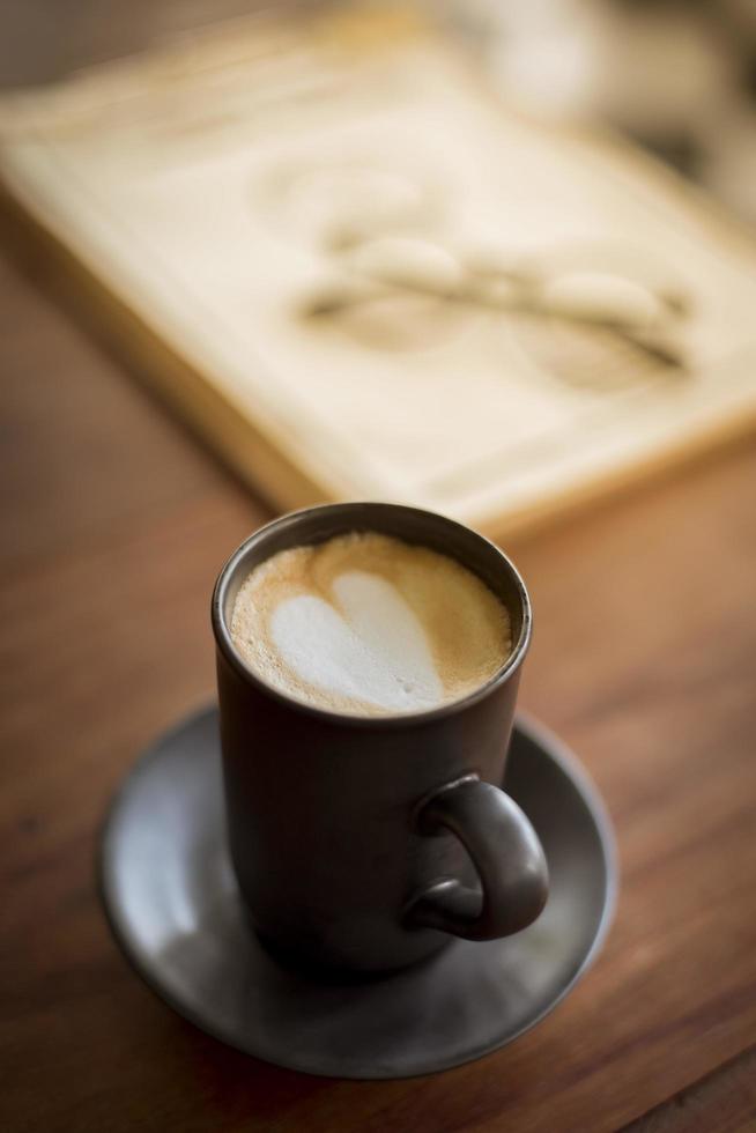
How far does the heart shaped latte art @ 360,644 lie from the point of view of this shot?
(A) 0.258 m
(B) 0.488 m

(B)

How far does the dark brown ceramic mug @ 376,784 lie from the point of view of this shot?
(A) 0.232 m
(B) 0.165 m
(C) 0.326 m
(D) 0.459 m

(D)

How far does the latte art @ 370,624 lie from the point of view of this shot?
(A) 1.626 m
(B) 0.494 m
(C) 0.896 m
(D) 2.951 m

(B)

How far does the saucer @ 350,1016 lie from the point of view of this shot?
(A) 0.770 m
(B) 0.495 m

(B)

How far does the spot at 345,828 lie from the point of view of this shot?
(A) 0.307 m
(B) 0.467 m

(B)

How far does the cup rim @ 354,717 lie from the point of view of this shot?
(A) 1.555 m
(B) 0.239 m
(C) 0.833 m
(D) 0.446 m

(D)

